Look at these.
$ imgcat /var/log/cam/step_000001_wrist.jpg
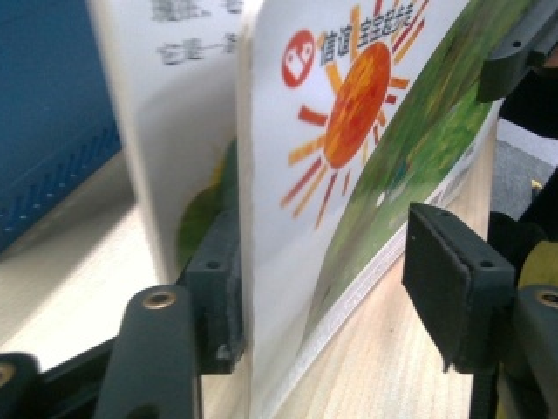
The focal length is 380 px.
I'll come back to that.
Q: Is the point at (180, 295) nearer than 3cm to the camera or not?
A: no
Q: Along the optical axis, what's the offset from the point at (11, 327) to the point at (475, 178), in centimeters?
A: 10.9cm behind.
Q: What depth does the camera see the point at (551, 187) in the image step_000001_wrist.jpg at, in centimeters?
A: The camera is 40.8cm from the point at (551, 187) in the image step_000001_wrist.jpg.
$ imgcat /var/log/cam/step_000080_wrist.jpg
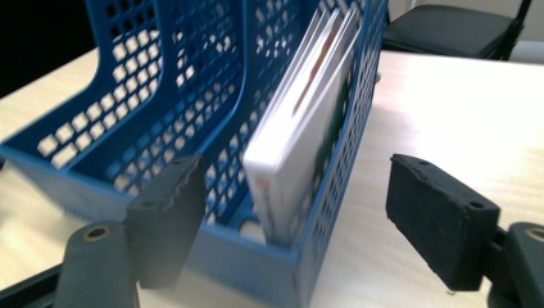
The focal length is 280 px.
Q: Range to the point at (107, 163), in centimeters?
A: 21.5cm.
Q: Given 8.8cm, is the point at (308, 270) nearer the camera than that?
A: no
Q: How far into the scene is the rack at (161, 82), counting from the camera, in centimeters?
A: Close to 24.5cm.
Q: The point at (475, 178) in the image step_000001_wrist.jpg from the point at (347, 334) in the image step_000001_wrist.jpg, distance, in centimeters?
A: Approximately 14.9cm.
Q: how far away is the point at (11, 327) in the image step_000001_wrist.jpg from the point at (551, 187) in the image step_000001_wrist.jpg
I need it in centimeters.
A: About 48.8cm apart.
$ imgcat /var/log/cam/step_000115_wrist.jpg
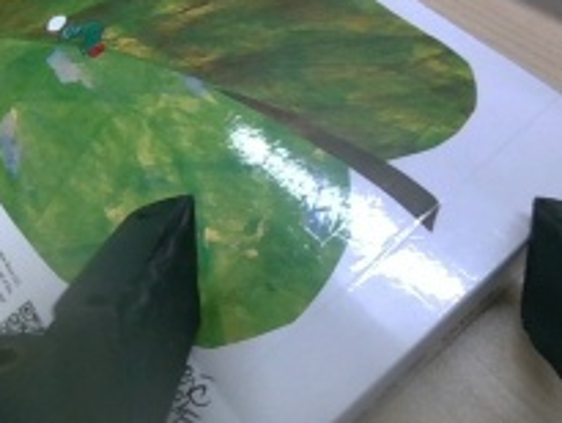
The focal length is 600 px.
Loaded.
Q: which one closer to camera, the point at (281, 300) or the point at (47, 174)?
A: Looks like the point at (281, 300).
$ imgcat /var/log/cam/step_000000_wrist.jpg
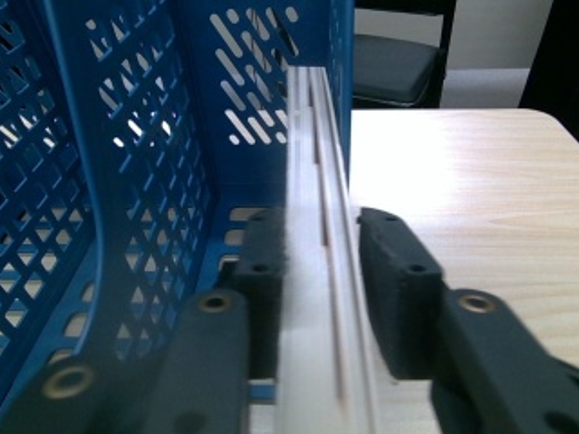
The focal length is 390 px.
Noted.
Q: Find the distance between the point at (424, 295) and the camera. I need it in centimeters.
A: About 7.5cm from the camera.
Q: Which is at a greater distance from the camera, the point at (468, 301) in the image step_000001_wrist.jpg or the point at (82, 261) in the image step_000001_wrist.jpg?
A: The point at (82, 261) in the image step_000001_wrist.jpg, it's more distant.
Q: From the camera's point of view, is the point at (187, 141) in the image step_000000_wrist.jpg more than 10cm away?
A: yes
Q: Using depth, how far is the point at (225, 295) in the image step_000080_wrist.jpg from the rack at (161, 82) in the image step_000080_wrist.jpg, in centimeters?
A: My estimate is 18.3cm.
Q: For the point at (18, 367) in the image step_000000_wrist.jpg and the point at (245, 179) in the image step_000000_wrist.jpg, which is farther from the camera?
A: It would be the point at (245, 179) in the image step_000000_wrist.jpg.
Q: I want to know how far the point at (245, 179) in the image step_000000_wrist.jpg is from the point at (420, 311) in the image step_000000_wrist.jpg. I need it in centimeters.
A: approx 22.7cm
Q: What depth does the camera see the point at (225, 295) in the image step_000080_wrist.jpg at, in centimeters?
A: Its depth is about 20.2cm.
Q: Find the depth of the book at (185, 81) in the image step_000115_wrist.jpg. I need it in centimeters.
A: It's 12.2cm away.
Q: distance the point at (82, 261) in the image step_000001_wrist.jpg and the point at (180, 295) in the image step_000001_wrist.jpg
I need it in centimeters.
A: Looks like 10.7cm.
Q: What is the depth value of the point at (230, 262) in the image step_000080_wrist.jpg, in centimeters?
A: Around 16.0cm.
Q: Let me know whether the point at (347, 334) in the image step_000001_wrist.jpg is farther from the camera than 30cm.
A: no
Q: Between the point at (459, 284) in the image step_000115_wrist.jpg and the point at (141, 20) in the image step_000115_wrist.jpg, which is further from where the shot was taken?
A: The point at (141, 20) in the image step_000115_wrist.jpg is the more distant one.
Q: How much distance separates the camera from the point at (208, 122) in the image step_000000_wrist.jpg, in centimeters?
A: The depth is 26.0cm.
